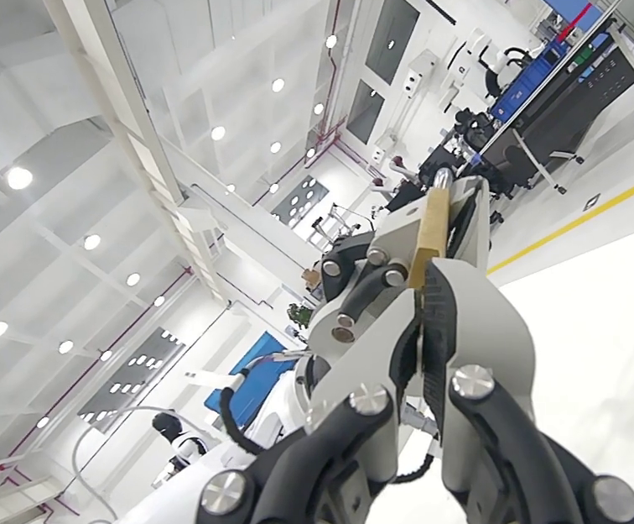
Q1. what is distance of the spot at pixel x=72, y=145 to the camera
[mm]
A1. 3656 millimetres

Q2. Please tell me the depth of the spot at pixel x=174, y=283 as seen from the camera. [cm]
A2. 636.1 centimetres

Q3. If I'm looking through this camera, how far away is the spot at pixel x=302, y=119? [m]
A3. 6.065 metres

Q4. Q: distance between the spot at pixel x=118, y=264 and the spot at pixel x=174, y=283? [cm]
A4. 119.3 centimetres

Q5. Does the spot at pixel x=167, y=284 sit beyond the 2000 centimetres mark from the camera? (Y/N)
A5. N

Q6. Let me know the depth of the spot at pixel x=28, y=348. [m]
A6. 4.790 metres

